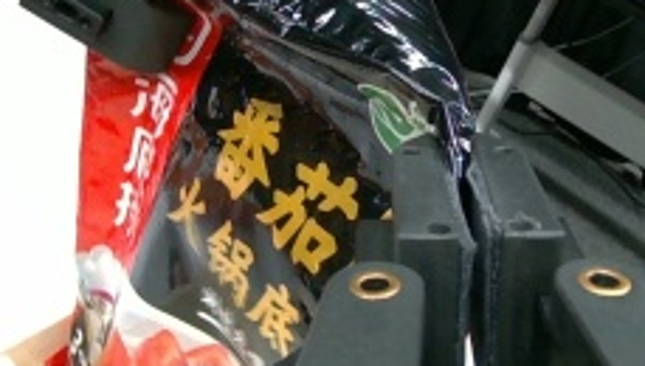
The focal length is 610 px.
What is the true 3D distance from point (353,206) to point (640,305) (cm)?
The distance of point (353,206) from point (640,305) is about 7.7 cm.

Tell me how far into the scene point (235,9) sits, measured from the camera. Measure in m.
Point (235,9) appears at a camera distance of 0.139 m.

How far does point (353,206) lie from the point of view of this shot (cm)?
From where the picture was taken, point (353,206) is about 13.4 cm away.

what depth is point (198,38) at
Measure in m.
Point (198,38) has a depth from the camera of 0.167 m.

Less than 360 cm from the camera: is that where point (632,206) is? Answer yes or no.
yes

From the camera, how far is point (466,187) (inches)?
The camera sees point (466,187) at a depth of 3.7 in.

